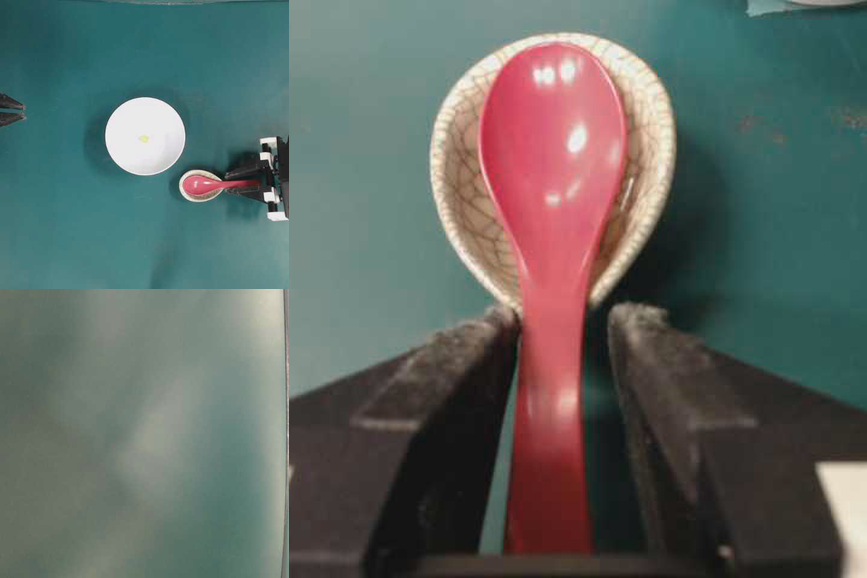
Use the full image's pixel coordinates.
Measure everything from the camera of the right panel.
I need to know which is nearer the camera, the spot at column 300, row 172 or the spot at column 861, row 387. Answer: spot at column 861, row 387
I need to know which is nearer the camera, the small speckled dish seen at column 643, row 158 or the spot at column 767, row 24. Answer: small speckled dish seen at column 643, row 158
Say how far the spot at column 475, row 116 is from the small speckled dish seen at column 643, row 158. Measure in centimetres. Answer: 4.6
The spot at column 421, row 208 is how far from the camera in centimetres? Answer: 22.1
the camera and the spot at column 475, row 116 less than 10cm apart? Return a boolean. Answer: false
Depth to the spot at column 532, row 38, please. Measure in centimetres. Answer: 21.0
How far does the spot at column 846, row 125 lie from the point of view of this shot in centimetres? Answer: 22.2
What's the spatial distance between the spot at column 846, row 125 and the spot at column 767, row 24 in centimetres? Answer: 4.8
